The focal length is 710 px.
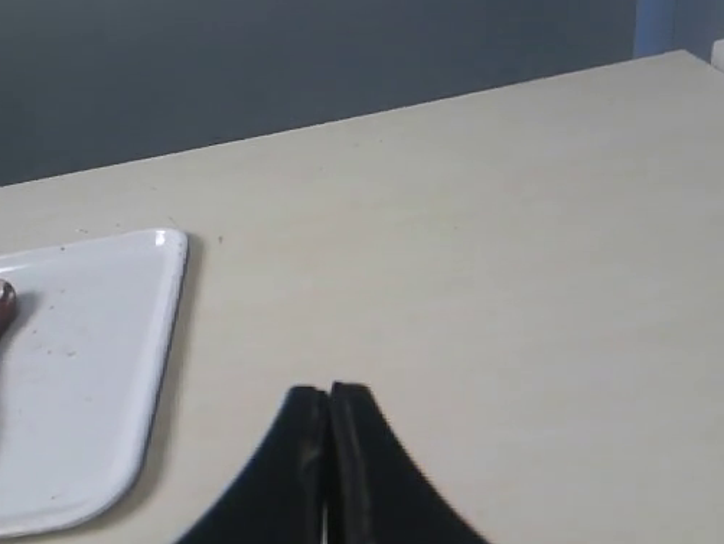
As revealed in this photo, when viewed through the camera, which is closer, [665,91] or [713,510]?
[713,510]

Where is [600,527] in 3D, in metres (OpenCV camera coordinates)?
(0.097, 0.104, 0.301)

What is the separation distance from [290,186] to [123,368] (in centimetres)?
21.7

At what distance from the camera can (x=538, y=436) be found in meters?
0.341

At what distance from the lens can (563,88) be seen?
643 millimetres

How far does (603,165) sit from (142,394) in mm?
357

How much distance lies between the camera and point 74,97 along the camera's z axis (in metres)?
0.785

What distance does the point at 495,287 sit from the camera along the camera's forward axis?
17.01 inches

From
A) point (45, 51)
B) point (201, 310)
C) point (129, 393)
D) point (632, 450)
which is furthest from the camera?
point (45, 51)

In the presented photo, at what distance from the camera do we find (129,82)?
0.785 metres

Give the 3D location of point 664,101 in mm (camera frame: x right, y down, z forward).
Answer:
(246, -139, 589)

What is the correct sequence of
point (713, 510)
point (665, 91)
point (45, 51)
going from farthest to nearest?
point (45, 51) > point (665, 91) > point (713, 510)

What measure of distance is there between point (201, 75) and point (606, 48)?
47.9cm

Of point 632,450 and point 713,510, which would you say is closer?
point 713,510

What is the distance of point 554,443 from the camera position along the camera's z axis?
13.26 inches

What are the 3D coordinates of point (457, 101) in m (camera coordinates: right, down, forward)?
(0.088, -0.157, 0.655)

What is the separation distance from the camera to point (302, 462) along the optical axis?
90mm

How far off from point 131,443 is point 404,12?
1.937ft

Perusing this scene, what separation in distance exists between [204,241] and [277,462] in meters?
0.453

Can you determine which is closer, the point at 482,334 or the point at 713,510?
the point at 713,510

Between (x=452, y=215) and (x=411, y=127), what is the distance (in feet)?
0.497

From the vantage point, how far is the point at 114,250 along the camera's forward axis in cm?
52.6

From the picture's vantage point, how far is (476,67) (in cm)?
83.9
